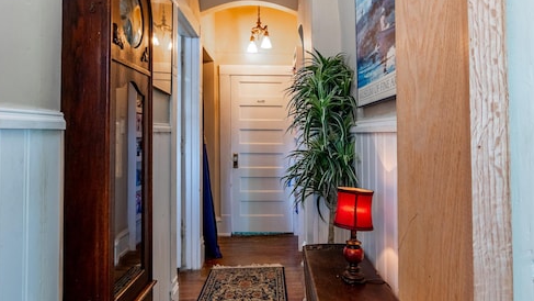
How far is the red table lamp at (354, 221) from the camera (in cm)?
154.6
